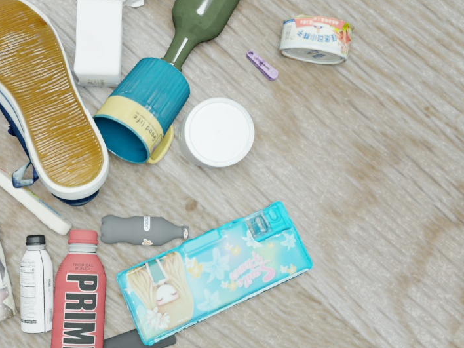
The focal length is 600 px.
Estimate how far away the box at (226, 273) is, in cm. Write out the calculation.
Edges: (129, 311), (297, 231)
True span: about 22.9 cm
Span in the image = sqrt((297 - 129)^2 + (311 - 231)^2) = 186 px
Distance = focal length * true span / span in the image = 600 * 22.9 / 186 = 73.9 cm
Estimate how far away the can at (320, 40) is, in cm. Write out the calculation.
Edges: (280, 39), (351, 39)
True span: about 8.9 cm
Span in the image = 351 - 280 = 71 px
Distance = focal length * true span / span in the image = 600 * 8.9 / 71 = 75.2 cm
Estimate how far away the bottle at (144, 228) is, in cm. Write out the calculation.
Edges: (100, 229), (189, 232)
True span: about 11.1 cm
Span in the image = sqrt((189 - 100)^2 + (232 - 229)^2) = 89 px
Distance = focal length * true span / span in the image = 600 * 11.1 / 89 = 74.8 cm
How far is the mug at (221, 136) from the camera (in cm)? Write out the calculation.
Edges: (179, 132), (255, 132)
True span: about 9.1 cm
Span in the image = 255 - 179 = 76 px
Distance = focal length * true span / span in the image = 600 * 9.1 / 76 = 71.8 cm
